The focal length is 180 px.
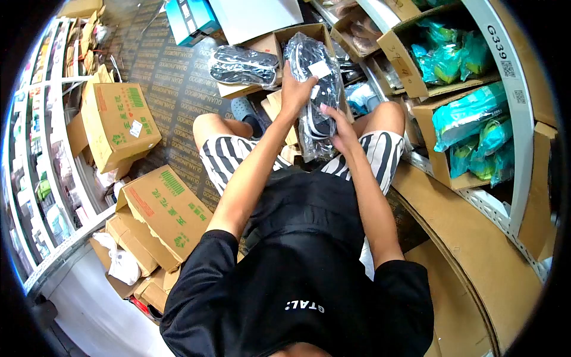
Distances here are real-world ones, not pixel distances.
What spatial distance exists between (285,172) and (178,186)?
93.1 cm

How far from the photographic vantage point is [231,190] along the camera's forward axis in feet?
1.140

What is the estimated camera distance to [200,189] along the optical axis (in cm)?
116.8

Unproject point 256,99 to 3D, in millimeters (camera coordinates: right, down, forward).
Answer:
(-183, -553, 1158)

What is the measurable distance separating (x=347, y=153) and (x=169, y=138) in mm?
1180

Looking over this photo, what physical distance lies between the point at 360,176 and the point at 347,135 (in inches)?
3.82

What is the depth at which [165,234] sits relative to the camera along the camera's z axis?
81.3cm

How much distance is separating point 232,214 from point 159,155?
1.163 metres

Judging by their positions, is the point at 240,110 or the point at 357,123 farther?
the point at 240,110

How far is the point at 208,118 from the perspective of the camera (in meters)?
0.473

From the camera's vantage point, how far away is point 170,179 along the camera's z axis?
3.562 ft

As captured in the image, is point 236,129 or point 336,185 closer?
point 336,185

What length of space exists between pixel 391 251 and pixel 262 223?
331 mm

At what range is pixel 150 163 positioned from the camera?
1165mm

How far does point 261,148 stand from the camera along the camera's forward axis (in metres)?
0.358

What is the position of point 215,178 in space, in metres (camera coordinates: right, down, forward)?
(-0.194, -0.005, 0.502)

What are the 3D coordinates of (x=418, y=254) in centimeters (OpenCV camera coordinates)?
(102.8, 56.3, 102.9)

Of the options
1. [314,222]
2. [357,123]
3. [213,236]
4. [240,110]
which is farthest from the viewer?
[240,110]

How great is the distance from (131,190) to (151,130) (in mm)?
454

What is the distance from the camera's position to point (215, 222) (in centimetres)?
33.2

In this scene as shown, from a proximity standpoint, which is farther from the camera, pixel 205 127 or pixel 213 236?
pixel 205 127

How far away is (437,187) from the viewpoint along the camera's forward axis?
41.7 cm

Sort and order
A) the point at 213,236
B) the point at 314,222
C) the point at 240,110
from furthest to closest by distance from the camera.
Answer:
1. the point at 240,110
2. the point at 314,222
3. the point at 213,236
